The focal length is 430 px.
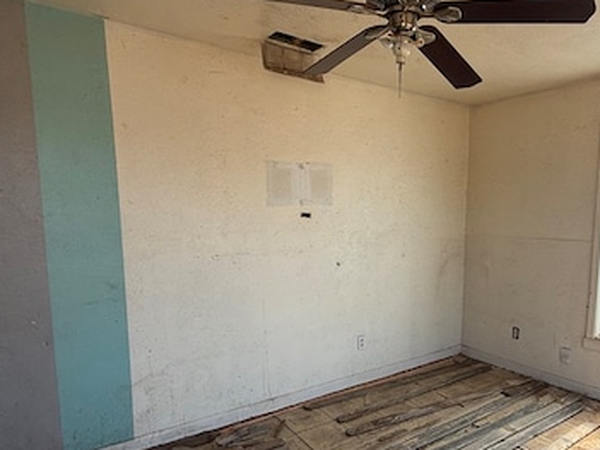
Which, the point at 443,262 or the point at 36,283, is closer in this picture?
the point at 36,283

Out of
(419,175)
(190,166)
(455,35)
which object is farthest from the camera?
(419,175)

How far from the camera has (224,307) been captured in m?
3.07

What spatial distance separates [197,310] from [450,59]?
2.15m

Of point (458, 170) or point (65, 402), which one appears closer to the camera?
point (65, 402)

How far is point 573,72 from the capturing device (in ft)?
9.59

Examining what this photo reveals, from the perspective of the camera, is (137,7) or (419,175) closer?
(137,7)

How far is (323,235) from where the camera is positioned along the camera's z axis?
3.40 m

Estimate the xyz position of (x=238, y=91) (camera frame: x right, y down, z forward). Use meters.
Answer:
(-0.35, -0.84, 3.08)

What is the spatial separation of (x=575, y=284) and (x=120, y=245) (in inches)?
128

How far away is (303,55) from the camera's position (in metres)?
3.11

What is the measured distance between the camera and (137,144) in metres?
2.83

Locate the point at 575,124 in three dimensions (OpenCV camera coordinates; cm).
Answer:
(219, -80, 313)

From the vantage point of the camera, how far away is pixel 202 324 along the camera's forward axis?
3.00 m

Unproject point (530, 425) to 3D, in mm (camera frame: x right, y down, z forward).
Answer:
(1612, 1406, 2631)

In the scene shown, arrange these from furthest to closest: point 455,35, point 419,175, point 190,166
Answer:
1. point 419,175
2. point 190,166
3. point 455,35

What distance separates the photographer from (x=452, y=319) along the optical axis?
412 cm

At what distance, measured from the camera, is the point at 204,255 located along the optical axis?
118 inches

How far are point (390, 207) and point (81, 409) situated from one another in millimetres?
2565

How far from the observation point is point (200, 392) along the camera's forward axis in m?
2.99

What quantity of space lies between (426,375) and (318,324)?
1174mm

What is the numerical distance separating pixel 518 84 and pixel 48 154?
319 centimetres

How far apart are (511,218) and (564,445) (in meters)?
1.98
